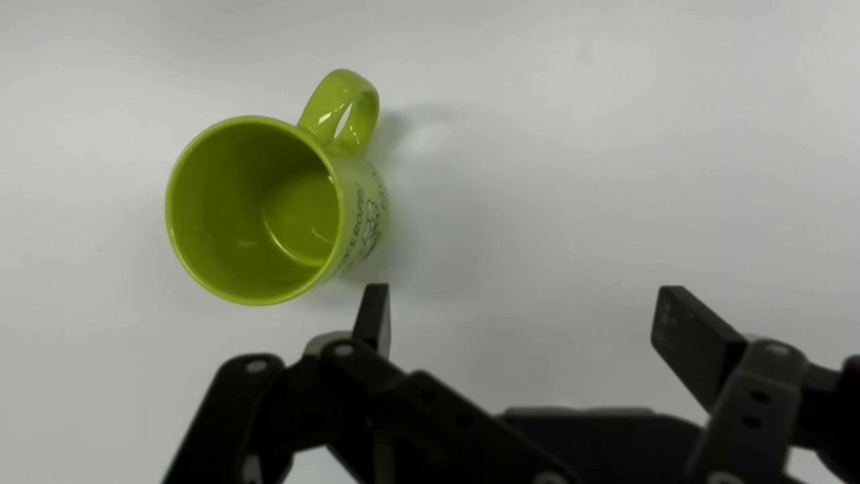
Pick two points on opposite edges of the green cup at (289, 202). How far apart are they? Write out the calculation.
True size ≈ 7.7 cm
Edge pixels: (251, 116), (325, 282)
Size in pixels = √((325 − 251)² + (282 − 116)²) = 182 px
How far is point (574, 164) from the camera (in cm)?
29.3
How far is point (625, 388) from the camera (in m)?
0.301
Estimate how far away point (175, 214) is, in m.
0.219
